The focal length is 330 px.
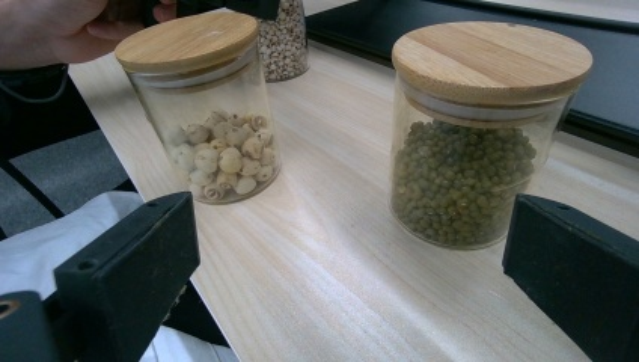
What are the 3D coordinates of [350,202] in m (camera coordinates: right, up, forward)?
(0.017, -0.012, 0.180)

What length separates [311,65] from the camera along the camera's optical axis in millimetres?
336

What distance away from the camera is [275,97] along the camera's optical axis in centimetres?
28.6

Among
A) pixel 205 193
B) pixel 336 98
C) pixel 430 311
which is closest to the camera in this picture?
pixel 430 311

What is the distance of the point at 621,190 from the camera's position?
167 millimetres

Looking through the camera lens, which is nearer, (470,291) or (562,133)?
(470,291)

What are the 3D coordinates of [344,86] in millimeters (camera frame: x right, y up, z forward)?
(22, 84, 292)

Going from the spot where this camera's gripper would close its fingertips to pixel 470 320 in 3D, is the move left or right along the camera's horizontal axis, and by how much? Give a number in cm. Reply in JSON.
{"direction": "right", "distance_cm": 4.9}

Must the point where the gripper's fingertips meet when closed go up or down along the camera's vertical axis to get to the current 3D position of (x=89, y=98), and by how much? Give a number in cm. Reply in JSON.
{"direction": "up", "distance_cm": 8.9}

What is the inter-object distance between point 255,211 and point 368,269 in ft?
0.228

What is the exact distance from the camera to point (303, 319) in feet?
0.431

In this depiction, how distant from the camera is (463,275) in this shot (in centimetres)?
14.0

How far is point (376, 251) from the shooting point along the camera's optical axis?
15.3 cm

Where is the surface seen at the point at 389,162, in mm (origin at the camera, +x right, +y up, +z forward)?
(43, 12, 203)

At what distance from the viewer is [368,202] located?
178 mm

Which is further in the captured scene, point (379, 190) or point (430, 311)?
point (379, 190)

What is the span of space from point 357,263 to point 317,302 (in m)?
0.026

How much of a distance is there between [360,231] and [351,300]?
0.038 meters

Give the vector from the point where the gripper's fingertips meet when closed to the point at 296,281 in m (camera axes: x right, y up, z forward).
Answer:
(-0.019, -0.038, 0.032)

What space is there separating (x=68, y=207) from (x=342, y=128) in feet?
4.316

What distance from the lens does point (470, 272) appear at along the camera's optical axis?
0.462 feet

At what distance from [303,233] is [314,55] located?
9.87 inches

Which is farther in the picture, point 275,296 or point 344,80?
point 344,80

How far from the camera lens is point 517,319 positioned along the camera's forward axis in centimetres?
12.4

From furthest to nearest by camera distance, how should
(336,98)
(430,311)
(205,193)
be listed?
(336,98), (205,193), (430,311)

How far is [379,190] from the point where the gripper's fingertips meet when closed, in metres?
0.076

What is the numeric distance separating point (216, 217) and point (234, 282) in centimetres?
4.4
